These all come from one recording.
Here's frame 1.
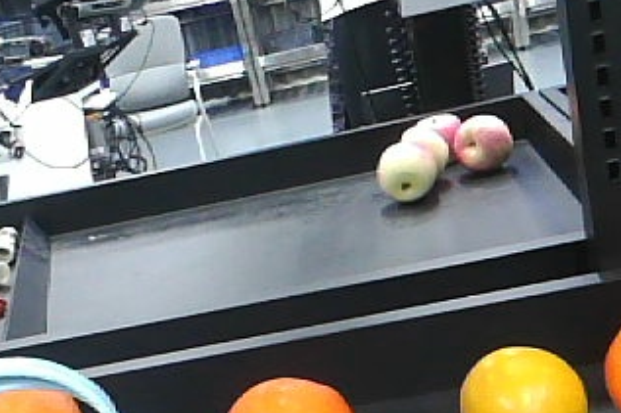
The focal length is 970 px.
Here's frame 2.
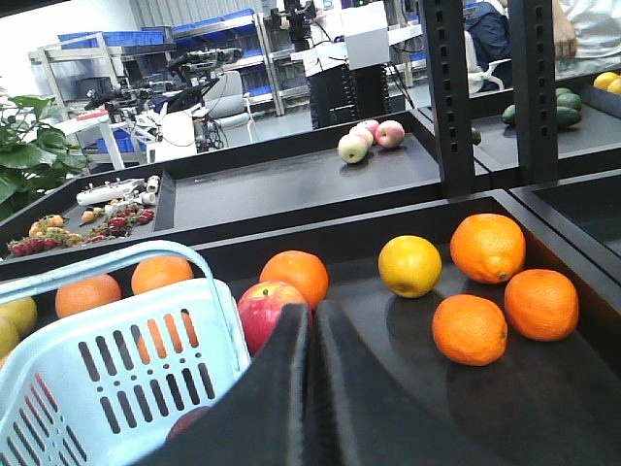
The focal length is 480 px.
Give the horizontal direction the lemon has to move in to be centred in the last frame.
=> left
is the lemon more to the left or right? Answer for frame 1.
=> right
